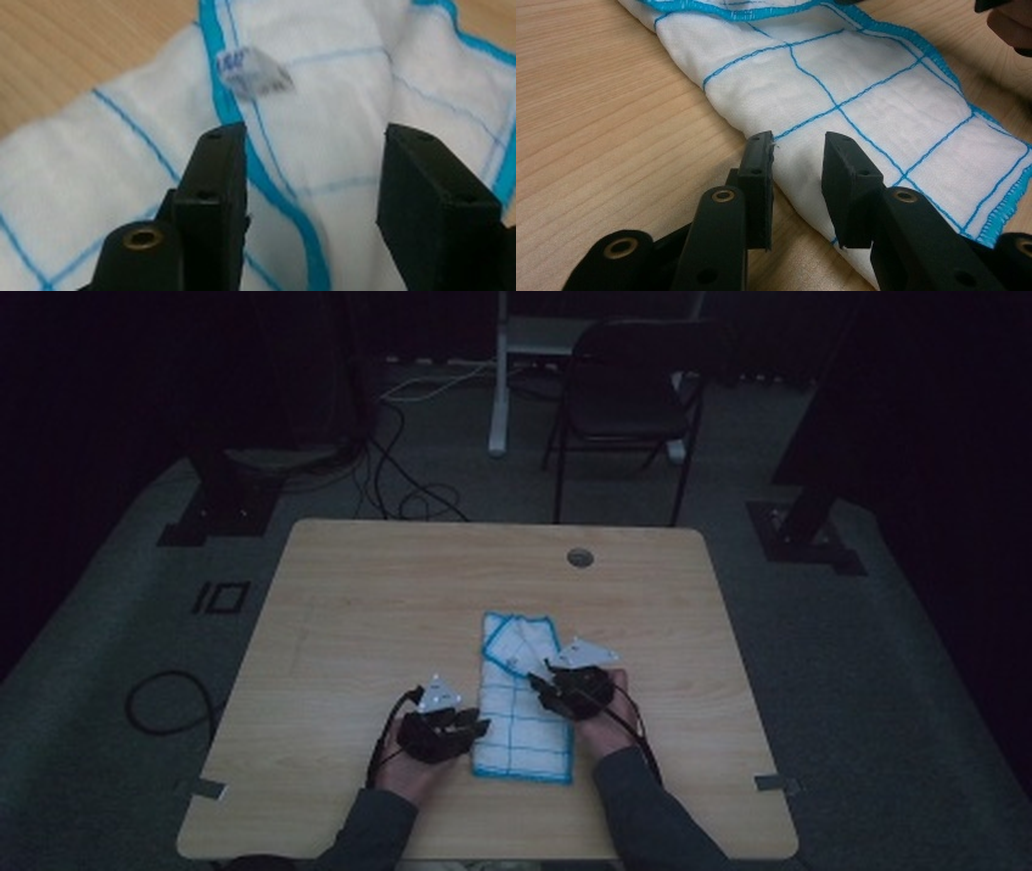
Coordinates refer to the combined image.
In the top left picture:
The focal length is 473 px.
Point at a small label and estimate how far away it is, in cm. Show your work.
Location: (250, 72)
Edges: (221, 81), (279, 63)
Apparent size = √((279 − 221)² + (81 − 63)²) = 61 px
Physical size ≈ 1.9 cm
Distance = focal length × physical size ÷ apparent size = 473 × 1.9 ÷ 61 = 14.7 cm
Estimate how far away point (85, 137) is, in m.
0.144
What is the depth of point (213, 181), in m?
0.078
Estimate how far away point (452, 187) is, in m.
0.071
